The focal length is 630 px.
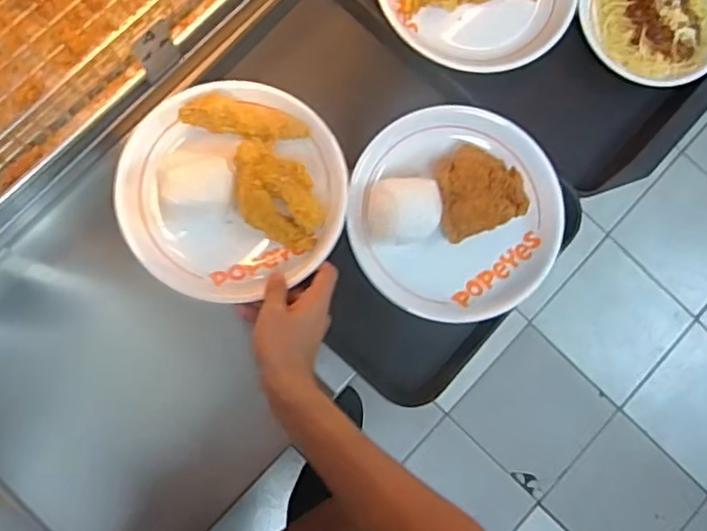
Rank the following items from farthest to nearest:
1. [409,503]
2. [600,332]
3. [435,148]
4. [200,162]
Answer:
[600,332] → [435,148] → [200,162] → [409,503]

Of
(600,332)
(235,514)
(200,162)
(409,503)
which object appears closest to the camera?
(409,503)

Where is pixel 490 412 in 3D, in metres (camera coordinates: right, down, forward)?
(0.317, 0.341, 1.455)

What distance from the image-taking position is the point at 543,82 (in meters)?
0.683

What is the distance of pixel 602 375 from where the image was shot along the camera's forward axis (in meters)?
1.499

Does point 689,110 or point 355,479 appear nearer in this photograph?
point 355,479

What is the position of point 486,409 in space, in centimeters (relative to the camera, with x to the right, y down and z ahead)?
(30.8, 33.3, 145.4)

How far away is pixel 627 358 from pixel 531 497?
0.404 meters

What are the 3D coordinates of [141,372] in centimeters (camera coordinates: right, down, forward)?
(-24.6, 12.4, 73.0)

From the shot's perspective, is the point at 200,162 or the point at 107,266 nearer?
the point at 200,162

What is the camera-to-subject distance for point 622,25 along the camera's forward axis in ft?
2.240

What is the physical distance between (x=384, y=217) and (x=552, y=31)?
0.933 ft

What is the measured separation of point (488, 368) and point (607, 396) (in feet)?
0.990

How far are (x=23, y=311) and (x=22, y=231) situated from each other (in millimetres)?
91

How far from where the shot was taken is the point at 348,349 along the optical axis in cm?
63.7

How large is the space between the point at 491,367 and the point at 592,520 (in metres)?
0.428

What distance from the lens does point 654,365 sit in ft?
4.947

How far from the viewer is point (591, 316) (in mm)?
1514

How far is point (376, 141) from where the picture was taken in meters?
0.644

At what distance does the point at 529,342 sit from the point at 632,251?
0.368m

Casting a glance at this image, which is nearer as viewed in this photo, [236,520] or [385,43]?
[385,43]

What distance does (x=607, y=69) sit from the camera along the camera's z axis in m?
0.677

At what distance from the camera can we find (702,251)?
155.0cm
